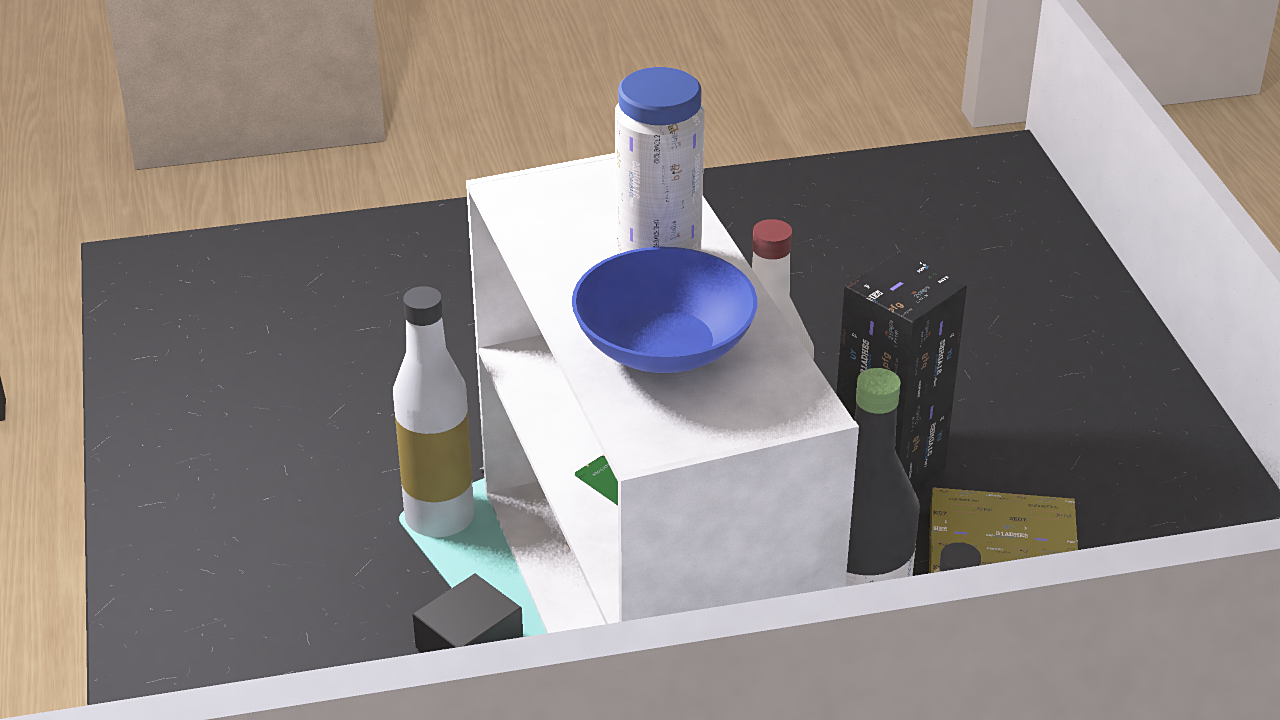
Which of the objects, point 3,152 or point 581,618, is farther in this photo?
point 3,152

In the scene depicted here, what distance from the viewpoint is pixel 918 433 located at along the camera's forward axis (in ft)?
5.805

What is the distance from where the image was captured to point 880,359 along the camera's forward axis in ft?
5.655

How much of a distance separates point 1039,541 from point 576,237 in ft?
1.589

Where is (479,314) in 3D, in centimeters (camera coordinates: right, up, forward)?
(-13.0, 3.7, 168.4)

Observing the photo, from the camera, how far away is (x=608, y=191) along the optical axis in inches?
62.98

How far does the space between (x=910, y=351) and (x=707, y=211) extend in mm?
231

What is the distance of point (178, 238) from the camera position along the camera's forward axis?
2.121m

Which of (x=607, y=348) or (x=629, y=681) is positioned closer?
(x=629, y=681)

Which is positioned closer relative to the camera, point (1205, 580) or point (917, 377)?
point (1205, 580)

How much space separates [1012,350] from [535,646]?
3.605 ft

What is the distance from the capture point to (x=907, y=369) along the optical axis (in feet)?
5.594

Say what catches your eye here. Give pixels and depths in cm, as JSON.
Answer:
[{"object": "bottle", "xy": [432, 424], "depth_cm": 169.0}, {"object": "jar", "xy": [659, 160], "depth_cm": 143.0}]

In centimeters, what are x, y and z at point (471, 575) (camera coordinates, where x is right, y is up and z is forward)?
(-13.6, -17.4, 167.4)

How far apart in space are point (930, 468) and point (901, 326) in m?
0.183

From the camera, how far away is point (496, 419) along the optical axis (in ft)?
5.762

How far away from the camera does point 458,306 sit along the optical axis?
2.029 metres

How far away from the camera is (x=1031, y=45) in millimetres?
3350
